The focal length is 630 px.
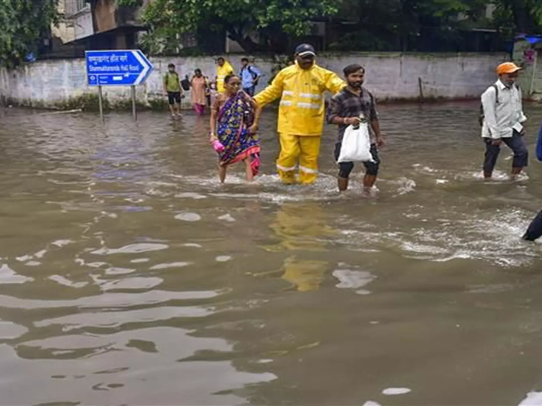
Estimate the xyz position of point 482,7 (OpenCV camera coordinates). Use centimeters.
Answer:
(785, -728, 2310)

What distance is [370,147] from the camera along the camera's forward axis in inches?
262

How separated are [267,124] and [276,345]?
1210 cm

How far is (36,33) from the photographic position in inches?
845

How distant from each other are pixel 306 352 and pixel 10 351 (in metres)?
1.48

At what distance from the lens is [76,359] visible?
3102 mm

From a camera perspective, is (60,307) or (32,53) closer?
(60,307)

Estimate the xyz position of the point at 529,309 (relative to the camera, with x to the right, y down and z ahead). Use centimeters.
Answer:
(148, 61, 355)

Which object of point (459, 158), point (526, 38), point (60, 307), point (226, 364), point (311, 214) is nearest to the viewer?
point (226, 364)

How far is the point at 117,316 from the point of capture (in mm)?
3589

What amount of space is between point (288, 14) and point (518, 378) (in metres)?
16.0

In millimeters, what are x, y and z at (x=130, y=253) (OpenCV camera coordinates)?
(-1039, 376, 4719)

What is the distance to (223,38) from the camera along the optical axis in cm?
2217

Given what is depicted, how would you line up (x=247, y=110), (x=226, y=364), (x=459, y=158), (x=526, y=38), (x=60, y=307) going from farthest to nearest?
(x=526, y=38), (x=459, y=158), (x=247, y=110), (x=60, y=307), (x=226, y=364)

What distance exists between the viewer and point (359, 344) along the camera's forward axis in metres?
3.18

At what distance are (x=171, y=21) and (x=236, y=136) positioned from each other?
13339 mm

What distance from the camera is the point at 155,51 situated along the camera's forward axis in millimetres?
21240

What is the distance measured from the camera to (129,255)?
4676 millimetres

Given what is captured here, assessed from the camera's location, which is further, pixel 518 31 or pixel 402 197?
pixel 518 31

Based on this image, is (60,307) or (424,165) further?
(424,165)

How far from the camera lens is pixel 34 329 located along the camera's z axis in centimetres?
345

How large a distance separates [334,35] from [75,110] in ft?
32.6

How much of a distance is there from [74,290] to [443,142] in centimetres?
855
